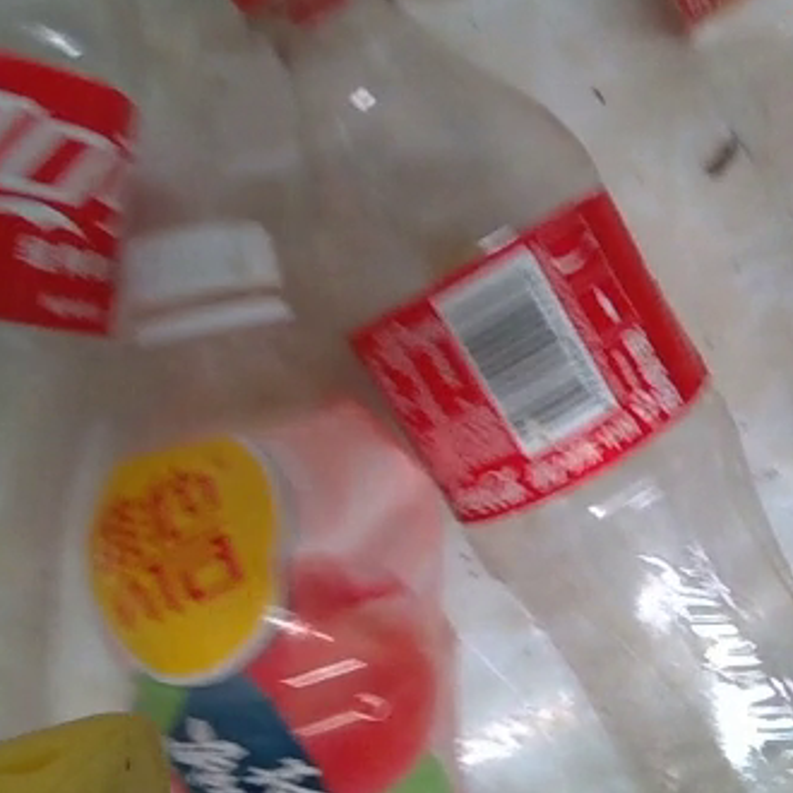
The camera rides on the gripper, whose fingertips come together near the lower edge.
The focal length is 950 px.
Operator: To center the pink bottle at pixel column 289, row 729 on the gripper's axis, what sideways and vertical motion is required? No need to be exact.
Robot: Move 4 cm left and 5 cm down.
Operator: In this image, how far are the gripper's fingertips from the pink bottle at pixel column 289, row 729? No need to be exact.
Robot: 8 cm in a straight line.
